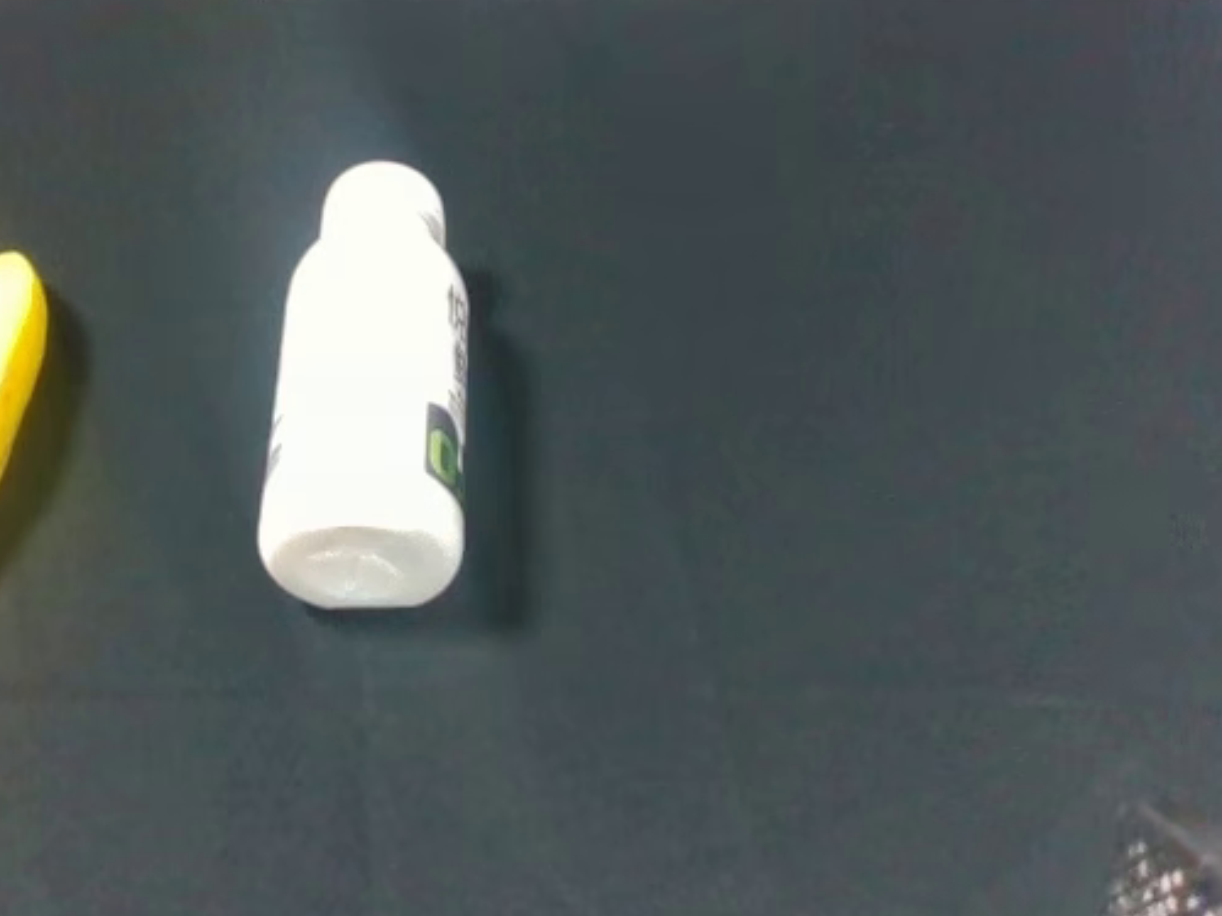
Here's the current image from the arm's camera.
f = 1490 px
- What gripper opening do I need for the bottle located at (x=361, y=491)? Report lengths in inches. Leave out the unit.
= 2.2
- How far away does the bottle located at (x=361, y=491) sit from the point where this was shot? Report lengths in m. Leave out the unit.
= 0.409
